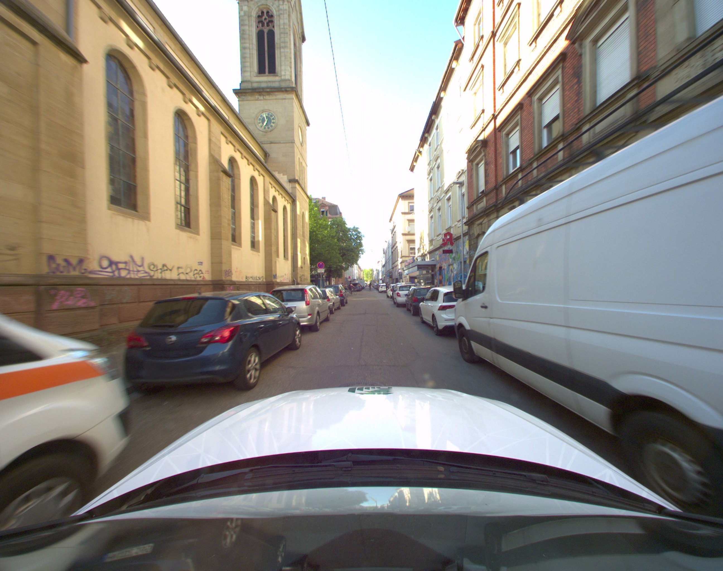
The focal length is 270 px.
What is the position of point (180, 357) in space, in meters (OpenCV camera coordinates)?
(-2.42, 0.95, 3.52)

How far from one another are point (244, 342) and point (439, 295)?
5.92 metres

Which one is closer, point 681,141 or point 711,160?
point 711,160

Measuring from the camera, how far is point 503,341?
12.2ft

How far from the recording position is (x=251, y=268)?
15388mm

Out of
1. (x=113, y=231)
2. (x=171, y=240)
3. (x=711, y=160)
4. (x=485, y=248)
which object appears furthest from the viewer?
(x=171, y=240)

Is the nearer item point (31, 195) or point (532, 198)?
point (532, 198)

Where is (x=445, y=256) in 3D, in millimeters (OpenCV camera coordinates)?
(5935, -1988, 20243)

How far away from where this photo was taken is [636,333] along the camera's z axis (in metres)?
1.85

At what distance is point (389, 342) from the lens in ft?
22.8

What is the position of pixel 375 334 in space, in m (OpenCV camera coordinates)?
(0.25, 1.48, 8.03)

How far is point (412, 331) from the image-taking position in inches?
344

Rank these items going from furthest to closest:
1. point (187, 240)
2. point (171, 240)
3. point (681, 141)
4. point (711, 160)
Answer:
1. point (187, 240)
2. point (171, 240)
3. point (681, 141)
4. point (711, 160)

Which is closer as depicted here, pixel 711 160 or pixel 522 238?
pixel 711 160

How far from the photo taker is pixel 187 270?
9938 mm

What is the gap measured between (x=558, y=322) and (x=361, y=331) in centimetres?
640

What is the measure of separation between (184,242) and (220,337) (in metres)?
7.96

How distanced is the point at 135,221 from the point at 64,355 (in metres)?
8.09

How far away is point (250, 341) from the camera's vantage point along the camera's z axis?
157 inches

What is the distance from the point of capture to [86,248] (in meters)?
5.90

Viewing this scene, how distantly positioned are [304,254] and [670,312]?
25.7m

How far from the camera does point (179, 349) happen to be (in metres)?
3.66

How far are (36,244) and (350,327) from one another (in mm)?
7408
